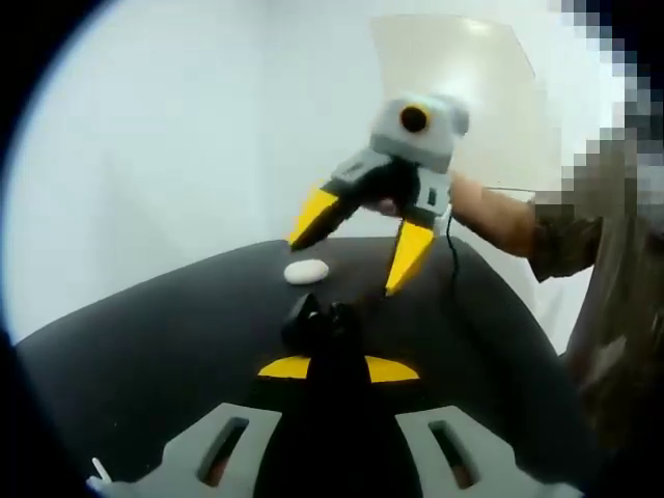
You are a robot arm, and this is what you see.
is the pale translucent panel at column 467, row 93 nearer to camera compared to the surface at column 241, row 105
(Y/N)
Y
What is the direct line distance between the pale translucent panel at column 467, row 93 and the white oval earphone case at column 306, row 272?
Somewhere around 68.1 cm.
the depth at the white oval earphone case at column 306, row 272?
Maybe 29.5 cm.
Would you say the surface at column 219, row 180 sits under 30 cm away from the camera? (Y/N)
N
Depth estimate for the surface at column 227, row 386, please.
Around 11.2 cm.
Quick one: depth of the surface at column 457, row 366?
The surface at column 457, row 366 sits about 11.4 cm away.
